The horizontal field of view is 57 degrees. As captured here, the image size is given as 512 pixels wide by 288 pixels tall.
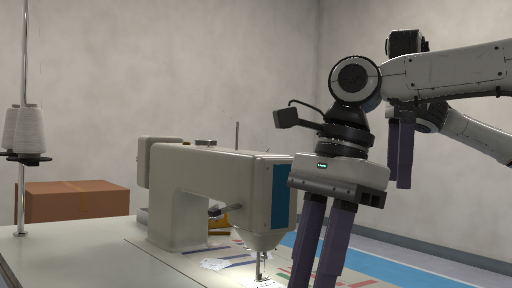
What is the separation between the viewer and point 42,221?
2.560 meters

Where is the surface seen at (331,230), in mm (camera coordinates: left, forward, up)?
(-86, 531, -98)

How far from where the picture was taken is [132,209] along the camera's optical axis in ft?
13.022

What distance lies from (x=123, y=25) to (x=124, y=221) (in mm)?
2914

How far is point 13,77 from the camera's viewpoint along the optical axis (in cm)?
337.7

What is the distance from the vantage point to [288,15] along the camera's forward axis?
4.869 m

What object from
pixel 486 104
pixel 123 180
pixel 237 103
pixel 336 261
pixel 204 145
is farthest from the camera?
pixel 237 103

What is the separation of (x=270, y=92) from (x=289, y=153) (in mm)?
689

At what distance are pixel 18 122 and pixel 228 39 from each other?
3.601 metres

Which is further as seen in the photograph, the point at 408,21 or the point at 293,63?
the point at 293,63

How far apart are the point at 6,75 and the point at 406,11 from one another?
333.8 cm

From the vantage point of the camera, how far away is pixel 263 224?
752 mm

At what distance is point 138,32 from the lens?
3915 millimetres

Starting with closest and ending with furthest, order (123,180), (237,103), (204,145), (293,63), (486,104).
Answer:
(204,145) < (486,104) < (123,180) < (237,103) < (293,63)

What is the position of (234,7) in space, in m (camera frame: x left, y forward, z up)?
(0.205, 4.467, 1.302)

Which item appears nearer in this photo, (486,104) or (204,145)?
(204,145)

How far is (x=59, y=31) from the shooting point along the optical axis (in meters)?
3.545

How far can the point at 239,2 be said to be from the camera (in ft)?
14.758

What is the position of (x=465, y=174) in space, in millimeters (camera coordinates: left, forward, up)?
(-1684, 3765, -245)

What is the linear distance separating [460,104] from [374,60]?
1.002 m

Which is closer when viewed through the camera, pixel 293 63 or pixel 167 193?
pixel 167 193

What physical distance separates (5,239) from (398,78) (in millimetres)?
920

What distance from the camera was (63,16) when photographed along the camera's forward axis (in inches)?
140.01
